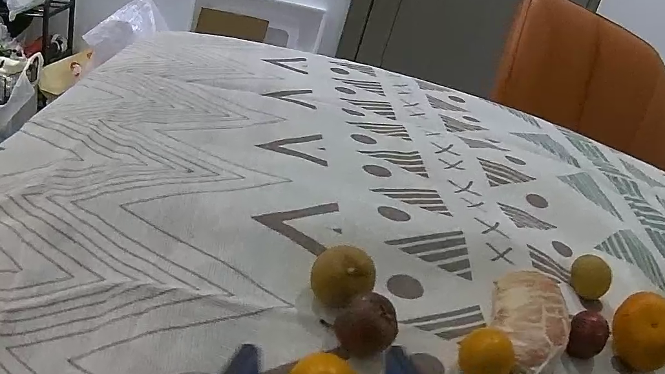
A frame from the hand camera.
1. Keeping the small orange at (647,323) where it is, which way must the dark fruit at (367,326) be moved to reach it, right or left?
right
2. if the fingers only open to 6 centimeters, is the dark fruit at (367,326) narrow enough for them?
Yes.
